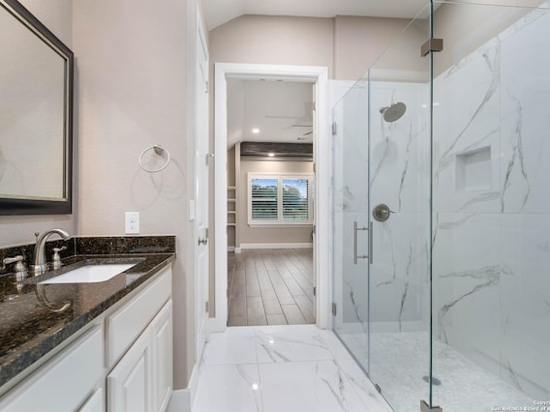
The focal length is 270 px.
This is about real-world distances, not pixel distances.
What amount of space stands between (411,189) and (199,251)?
161 cm

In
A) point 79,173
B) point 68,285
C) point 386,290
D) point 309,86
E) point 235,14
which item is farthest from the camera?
point 309,86

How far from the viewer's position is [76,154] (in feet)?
5.02

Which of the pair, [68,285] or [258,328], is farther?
[258,328]

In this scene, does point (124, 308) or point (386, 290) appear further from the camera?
point (386, 290)

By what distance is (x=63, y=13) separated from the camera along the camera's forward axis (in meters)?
1.46

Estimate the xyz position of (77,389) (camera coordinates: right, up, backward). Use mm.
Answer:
(-512, -475, -678)

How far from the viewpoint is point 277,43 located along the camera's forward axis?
8.40 ft

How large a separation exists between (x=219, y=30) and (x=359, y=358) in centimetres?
308

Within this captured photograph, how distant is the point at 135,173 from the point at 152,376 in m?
1.07

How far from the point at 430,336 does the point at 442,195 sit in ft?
3.56

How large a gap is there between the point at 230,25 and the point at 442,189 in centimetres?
234

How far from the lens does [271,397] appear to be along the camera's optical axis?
1.69 metres

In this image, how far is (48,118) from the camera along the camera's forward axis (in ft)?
4.42

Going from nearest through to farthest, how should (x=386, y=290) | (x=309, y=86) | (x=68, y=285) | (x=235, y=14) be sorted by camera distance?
(x=68, y=285), (x=386, y=290), (x=235, y=14), (x=309, y=86)

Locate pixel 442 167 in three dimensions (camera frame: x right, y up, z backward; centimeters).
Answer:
(126, 29, -210)

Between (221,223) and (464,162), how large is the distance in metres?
2.03

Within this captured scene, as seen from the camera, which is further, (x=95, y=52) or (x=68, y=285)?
(x=95, y=52)

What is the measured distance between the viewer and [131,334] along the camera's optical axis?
100 centimetres

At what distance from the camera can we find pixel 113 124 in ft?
5.10

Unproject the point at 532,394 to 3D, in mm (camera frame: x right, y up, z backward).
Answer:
(1439, -1057, -1574)

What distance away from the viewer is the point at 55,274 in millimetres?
1133

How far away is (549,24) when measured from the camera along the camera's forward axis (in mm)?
1541
